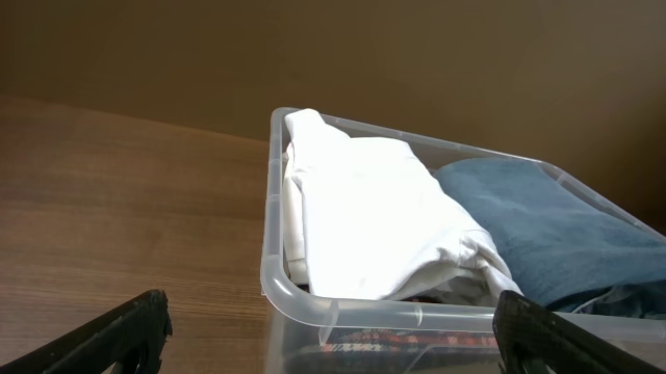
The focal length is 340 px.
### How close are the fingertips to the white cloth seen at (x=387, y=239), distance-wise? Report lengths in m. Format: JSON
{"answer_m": 0.13}

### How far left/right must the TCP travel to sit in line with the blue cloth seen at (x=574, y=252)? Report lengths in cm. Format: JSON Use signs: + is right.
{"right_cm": 19}

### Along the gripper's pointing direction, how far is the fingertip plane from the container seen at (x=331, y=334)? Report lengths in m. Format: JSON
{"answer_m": 0.05}

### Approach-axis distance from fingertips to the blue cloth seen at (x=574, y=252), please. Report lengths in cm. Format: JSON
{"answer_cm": 14}

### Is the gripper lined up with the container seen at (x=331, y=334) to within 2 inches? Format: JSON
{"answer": false}

